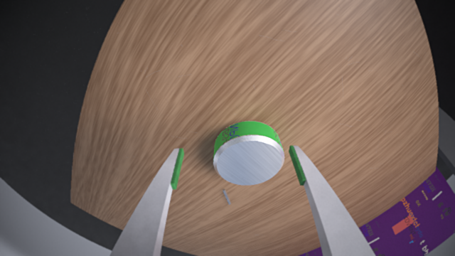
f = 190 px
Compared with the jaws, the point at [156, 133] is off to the left.
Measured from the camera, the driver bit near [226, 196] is 307 millimetres away.
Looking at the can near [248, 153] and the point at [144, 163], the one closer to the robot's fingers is the can near [248, 153].
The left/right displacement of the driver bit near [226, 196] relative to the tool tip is 7 millimetres left.
